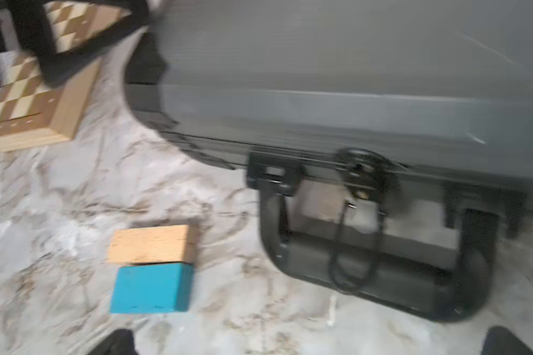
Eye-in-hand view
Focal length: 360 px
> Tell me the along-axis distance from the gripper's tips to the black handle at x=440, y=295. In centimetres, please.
Roughly 7.0 cm.
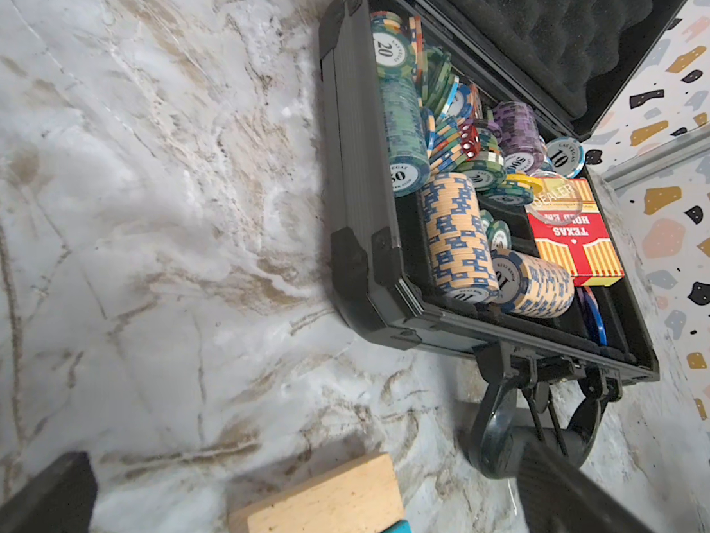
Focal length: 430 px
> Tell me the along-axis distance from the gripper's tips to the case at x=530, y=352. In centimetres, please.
Roughly 12.4 cm.
